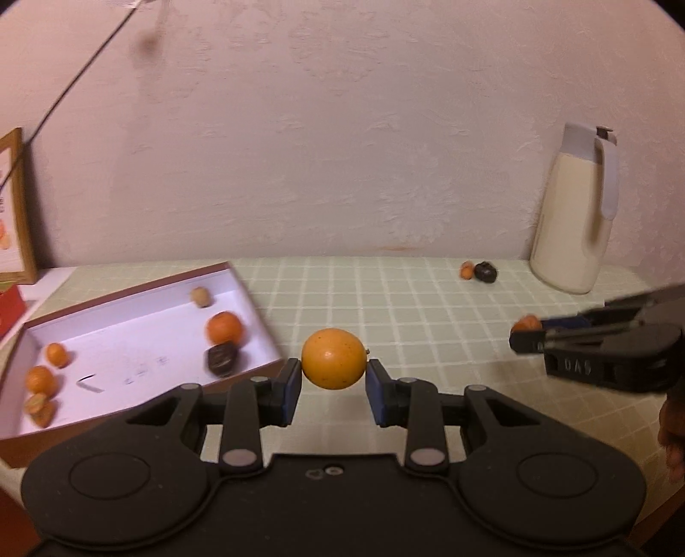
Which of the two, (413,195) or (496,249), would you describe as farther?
(496,249)

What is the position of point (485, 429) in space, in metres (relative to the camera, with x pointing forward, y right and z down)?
(0.069, 0.038, 0.035)

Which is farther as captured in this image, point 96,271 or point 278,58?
point 96,271

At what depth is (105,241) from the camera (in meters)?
0.512

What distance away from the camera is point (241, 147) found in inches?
17.55

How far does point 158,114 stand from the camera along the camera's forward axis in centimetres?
40.5

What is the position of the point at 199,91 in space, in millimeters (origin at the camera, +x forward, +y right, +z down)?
(394, -212, -310)

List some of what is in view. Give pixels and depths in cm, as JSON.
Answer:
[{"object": "dark fruit", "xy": [221, 359], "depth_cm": 28.0}, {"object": "round orange fruit", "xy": [334, 364], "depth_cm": 14.4}, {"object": "grey lid", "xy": [579, 142], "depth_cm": 33.1}, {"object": "open brown box", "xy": [157, 336], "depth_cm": 33.8}, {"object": "pale green checked cloth", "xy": [428, 309], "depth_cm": 39.3}]

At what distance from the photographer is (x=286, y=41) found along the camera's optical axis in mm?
362

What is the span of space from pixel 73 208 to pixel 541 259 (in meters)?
0.883

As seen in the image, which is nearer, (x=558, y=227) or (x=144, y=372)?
(x=144, y=372)

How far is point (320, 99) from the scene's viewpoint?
1.352 feet

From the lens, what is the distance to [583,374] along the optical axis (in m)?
0.128

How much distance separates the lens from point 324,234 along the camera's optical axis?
521mm

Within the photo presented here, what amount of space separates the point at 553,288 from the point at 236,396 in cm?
51.6

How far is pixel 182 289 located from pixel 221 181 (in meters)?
0.195

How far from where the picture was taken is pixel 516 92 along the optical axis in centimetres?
38.8

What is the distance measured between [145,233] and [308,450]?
491 mm
